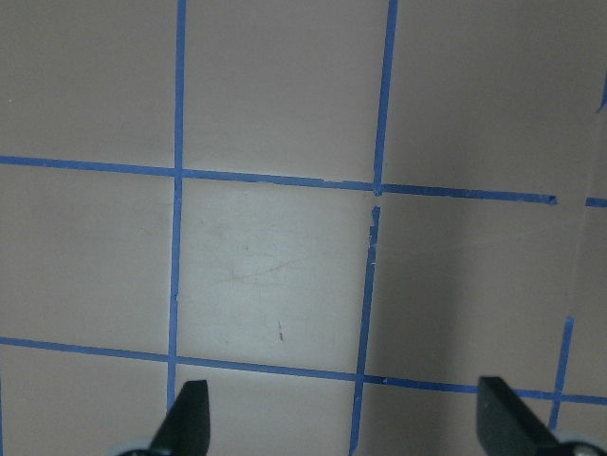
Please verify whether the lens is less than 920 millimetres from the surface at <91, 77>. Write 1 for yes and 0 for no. 1
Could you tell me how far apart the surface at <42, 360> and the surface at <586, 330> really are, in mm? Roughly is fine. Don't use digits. Six hundred eighty-one millimetres
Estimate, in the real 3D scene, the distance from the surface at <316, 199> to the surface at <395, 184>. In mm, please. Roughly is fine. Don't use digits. Ninety-three millimetres
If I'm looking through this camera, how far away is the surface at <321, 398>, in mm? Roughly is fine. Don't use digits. Five hundred fifty-four millimetres
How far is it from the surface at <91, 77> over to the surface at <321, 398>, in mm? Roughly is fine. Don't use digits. Four hundred seventy-eight millimetres
